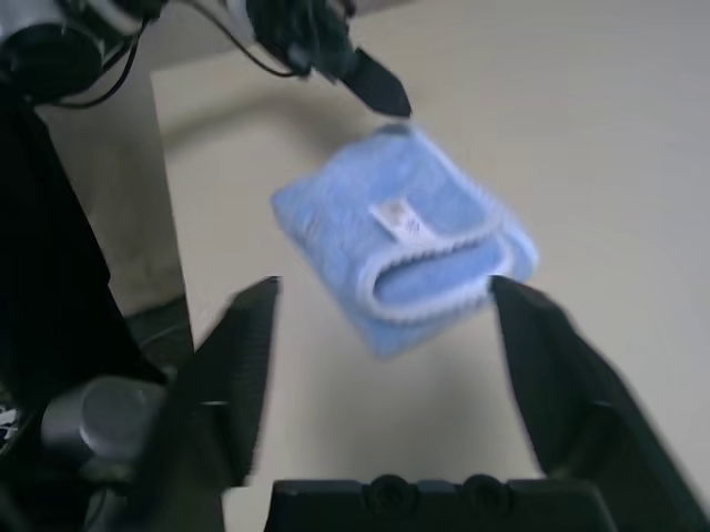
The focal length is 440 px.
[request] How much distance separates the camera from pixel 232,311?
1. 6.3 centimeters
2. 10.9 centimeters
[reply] 2.
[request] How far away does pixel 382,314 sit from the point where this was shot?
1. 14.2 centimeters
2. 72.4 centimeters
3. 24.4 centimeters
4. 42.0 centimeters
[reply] 3.
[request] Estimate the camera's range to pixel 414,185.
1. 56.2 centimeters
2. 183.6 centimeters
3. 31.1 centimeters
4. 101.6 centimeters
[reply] 3.
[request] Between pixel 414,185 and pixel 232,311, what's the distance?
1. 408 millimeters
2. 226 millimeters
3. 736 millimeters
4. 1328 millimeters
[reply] 2.
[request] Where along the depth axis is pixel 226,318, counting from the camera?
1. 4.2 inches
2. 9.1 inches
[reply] 1.
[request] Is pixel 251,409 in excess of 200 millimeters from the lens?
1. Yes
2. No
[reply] 2.
